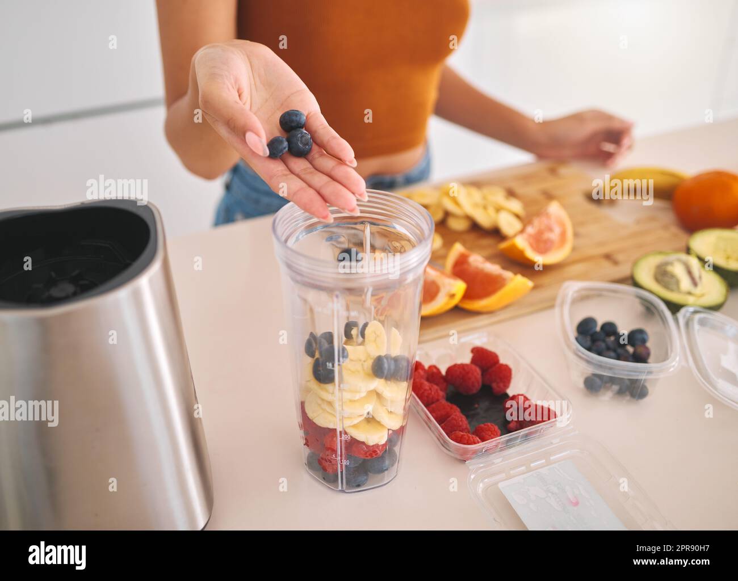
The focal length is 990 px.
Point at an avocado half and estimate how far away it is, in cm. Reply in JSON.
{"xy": [679, 281], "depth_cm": 88.6}
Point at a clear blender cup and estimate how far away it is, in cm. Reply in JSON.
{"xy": [353, 332], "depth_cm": 64.8}
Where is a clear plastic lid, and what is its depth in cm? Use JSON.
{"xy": [561, 487], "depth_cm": 68.5}
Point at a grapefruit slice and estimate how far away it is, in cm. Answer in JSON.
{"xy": [484, 281], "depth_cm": 88.5}
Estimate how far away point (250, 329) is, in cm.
84.9
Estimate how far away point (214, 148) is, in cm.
94.2
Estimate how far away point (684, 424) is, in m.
0.755
